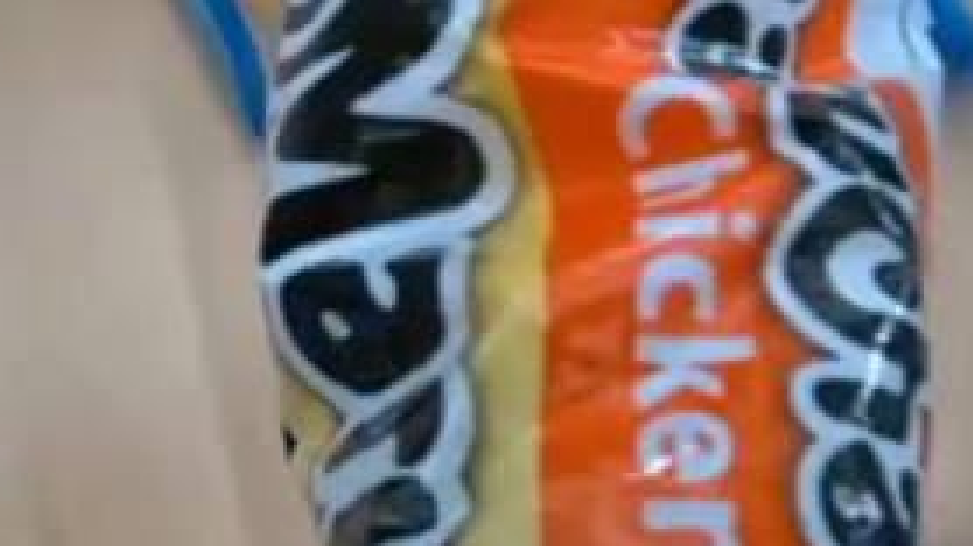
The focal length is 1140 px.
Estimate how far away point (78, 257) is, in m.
0.309
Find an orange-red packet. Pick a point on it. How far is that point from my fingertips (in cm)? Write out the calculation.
Where the fingertips would meet: pixel (501, 538), depth ≈ 10.9 cm
Orange-red packet: pixel (635, 316), depth ≈ 6.5 cm
Forward = object depth - fingertip depth = 6.5 - 10.9 = -4.4 cm
Right of the fingertips ≈ 0.3 cm
Down from the fingertips ≈ -2.0 cm
Distance = sqrt(forward^2 + right^2 + down^2) = sqrt((-4.4)^2 + 0.3^2 + (-2.0)^2) = 4.8 cm
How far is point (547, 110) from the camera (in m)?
0.066
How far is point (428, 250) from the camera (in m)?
0.067
